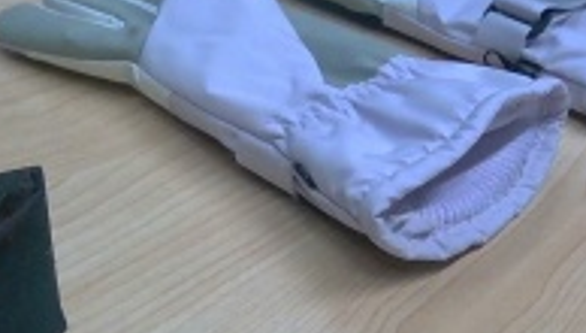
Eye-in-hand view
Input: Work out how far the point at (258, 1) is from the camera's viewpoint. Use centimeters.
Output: About 25.5 centimeters.
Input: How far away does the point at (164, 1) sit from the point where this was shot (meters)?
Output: About 0.266 meters.
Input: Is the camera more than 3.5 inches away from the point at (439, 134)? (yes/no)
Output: Yes.
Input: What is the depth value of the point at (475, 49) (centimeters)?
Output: About 32.9 centimeters.
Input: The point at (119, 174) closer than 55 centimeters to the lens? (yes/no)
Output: Yes.
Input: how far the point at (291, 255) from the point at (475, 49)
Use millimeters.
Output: About 181 millimeters.
